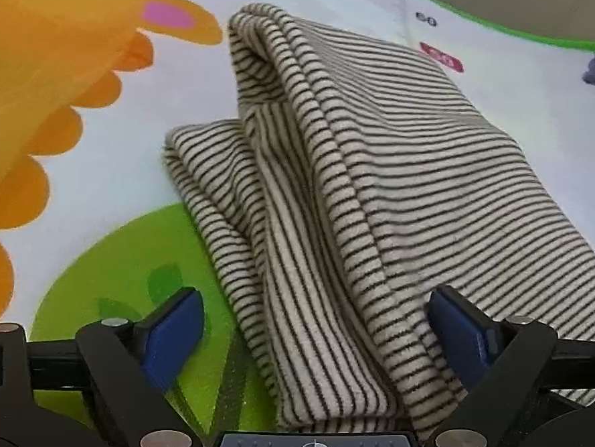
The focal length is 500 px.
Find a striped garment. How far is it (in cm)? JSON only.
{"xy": [365, 196], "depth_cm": 14.2}
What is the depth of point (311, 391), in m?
0.126
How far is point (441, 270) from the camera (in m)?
0.147
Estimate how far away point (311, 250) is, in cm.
14.9
